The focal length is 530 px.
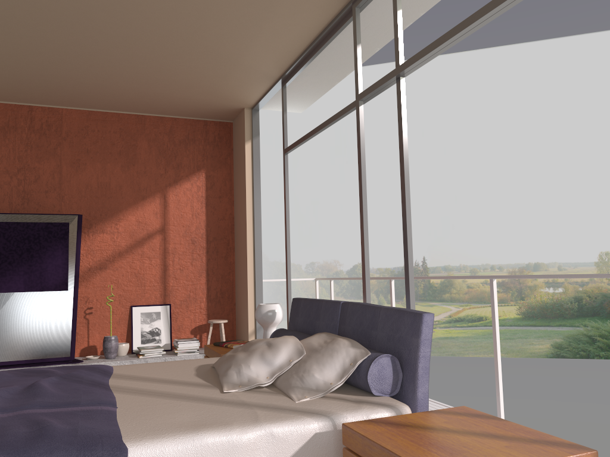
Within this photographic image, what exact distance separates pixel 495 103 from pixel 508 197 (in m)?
3.92

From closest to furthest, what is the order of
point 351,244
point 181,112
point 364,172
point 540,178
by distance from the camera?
point 364,172, point 181,112, point 540,178, point 351,244

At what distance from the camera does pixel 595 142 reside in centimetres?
2051

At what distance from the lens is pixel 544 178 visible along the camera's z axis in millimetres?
20964

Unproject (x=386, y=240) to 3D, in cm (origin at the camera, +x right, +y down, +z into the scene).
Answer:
(349, 50, 2270)

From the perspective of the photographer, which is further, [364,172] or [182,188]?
[182,188]

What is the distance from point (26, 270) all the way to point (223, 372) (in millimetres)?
3666

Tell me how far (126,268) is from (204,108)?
2.12 metres

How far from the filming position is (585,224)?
66.9 feet

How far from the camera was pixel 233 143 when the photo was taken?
6.85 metres

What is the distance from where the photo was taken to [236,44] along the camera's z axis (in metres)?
4.63

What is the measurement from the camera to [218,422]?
2.02 m

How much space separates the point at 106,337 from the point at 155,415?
3939 mm

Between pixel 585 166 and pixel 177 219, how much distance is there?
745 inches

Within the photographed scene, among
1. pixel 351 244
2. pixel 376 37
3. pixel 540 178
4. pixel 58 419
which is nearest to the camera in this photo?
pixel 58 419

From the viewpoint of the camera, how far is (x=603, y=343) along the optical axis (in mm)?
19896

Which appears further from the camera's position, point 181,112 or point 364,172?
point 181,112

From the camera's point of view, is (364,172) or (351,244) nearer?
(364,172)

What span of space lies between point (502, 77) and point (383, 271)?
370 inches

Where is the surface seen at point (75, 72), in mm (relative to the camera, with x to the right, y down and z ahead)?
(-2241, -1526, 5155)

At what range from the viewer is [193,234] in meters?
6.59

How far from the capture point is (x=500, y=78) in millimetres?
21785

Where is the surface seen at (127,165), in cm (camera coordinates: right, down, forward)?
(-214, -76, 637)
